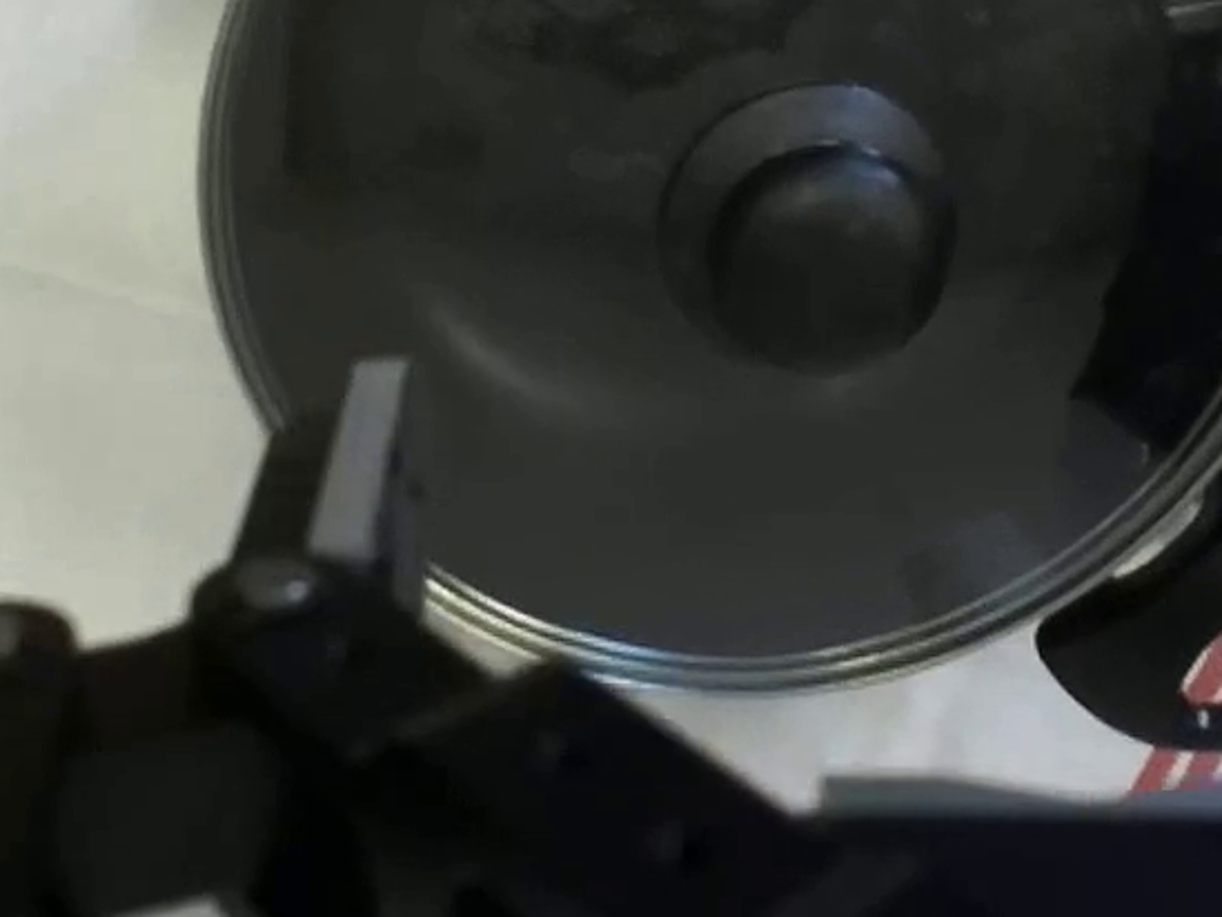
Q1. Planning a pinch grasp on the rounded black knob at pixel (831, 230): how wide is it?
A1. 5.2 cm

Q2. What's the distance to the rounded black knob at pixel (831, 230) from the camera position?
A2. 35.0 cm

